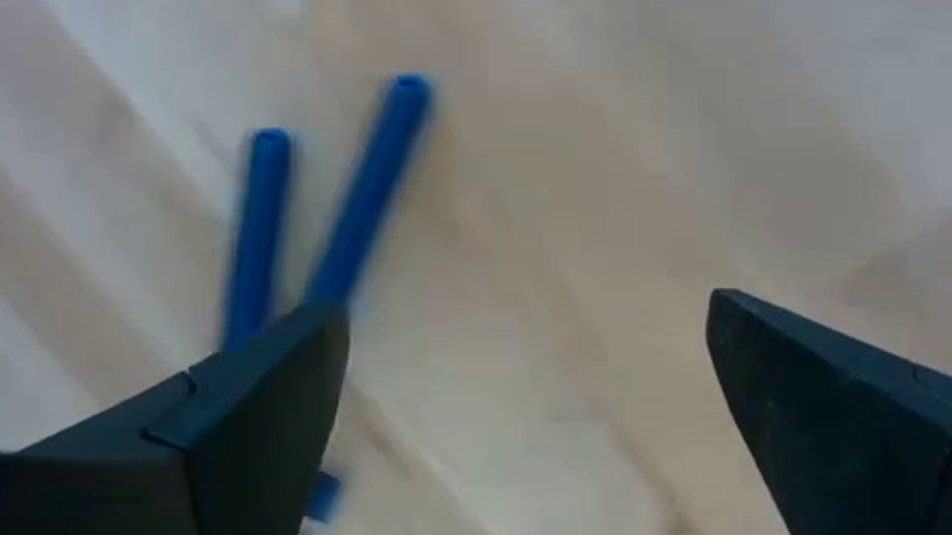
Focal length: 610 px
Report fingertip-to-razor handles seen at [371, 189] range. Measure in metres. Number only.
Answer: 0.052
